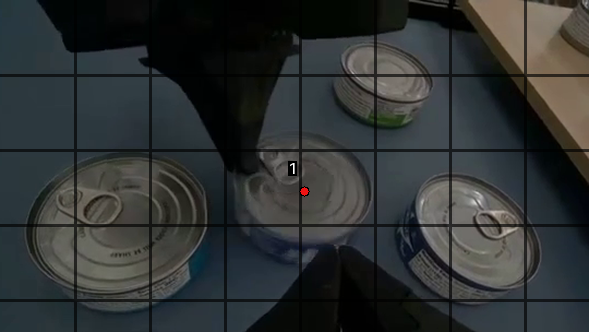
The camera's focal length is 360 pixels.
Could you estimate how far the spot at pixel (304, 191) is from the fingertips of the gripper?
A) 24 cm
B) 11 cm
B
